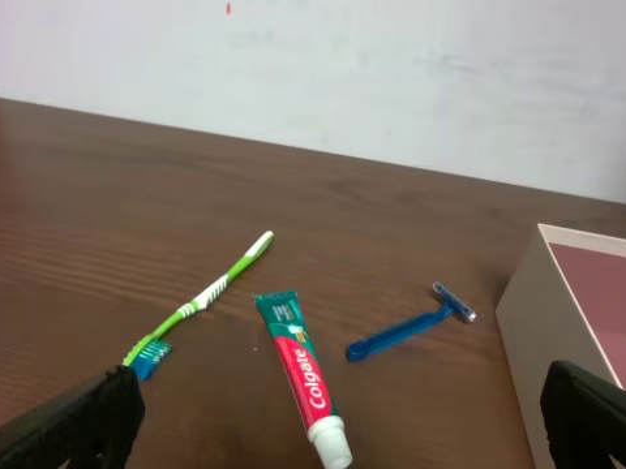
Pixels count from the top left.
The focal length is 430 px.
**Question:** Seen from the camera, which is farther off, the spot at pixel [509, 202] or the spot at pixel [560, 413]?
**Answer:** spot at pixel [509, 202]

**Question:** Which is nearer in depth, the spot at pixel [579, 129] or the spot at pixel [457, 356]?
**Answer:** spot at pixel [457, 356]

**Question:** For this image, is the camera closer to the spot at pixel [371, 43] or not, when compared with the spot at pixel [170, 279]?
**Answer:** no

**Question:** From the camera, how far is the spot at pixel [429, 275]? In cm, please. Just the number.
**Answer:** 39.7

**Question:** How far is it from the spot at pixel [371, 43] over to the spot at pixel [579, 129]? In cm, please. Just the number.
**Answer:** 29.7

